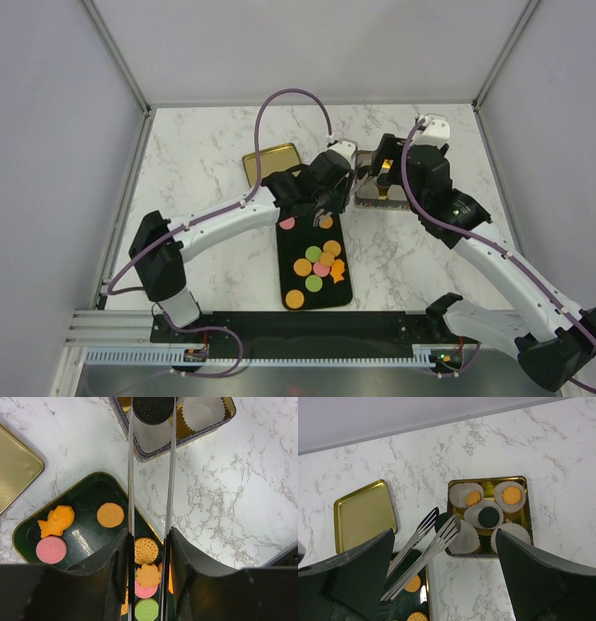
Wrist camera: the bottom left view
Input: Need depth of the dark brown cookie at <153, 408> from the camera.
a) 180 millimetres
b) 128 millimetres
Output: a) 180 millimetres
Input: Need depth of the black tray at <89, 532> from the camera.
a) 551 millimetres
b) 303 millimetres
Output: b) 303 millimetres
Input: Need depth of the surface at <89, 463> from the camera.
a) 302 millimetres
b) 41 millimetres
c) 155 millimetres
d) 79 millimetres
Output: a) 302 millimetres
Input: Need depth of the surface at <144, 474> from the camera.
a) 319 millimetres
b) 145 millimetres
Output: a) 319 millimetres
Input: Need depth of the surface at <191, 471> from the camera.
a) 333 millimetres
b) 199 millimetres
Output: a) 333 millimetres
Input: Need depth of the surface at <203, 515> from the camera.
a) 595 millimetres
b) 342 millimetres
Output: b) 342 millimetres
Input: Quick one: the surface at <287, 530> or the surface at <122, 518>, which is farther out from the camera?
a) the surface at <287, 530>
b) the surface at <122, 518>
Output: a) the surface at <287, 530>
